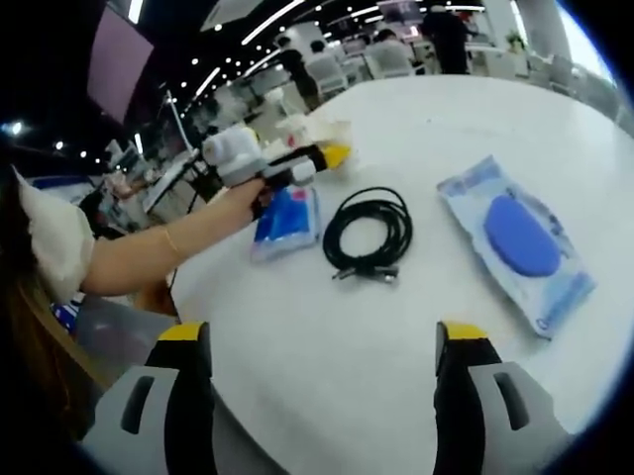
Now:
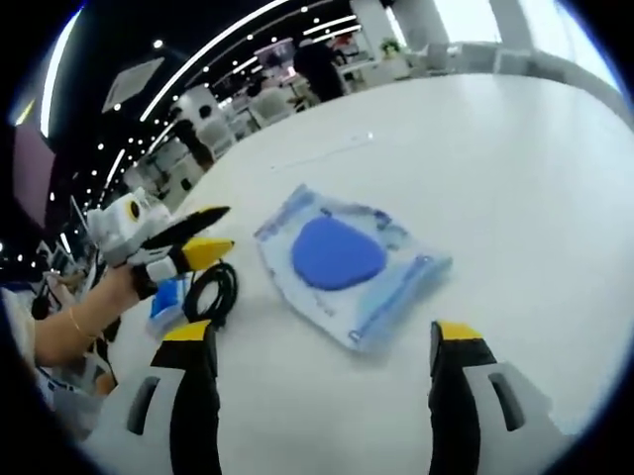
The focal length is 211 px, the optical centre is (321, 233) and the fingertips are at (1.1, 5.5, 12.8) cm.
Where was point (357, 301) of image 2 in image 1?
[541, 292]
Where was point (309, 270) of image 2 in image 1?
[506, 248]
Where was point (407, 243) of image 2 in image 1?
[573, 256]
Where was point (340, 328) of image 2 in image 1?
[532, 312]
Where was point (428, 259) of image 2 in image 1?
[587, 277]
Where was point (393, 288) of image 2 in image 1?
[564, 291]
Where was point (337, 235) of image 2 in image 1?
[525, 222]
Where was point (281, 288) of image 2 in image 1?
[480, 255]
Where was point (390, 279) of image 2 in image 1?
[562, 282]
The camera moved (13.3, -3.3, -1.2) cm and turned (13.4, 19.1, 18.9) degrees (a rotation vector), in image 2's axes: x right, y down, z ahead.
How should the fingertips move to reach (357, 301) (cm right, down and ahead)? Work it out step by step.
Match in image 1: (541, 292)
Lens distortion: too large to triangulate
Depth by eye: about 16.2 cm
Right of the camera: about 2.9 cm
Down from the camera: about 5.5 cm
From the fingertips = (right, down, depth) - fingertips = (2.9, 5.5, 16.2) - (1.1, 5.5, 12.8) = (1.8, 0.0, 3.4) cm
Would the fingertips close on that exact spot? no
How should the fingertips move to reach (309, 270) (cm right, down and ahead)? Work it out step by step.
Match in image 1: (506, 248)
Lens distortion: too large to triangulate
Depth by eye: about 20.0 cm
Right of the camera = (x - centre x) * depth / focal length = (309 - 321) * 20.0 / 211 = -1.1 cm
Down from the camera = (y - centre y) * depth / focal length = (270 - 233) * 20.0 / 211 = 3.5 cm
From the fingertips = (right, down, depth) - fingertips = (-1.1, 3.5, 20.0) - (1.1, 5.5, 12.8) = (-2.2, -2.0, 7.2) cm
Would the fingertips close on that exact spot? no
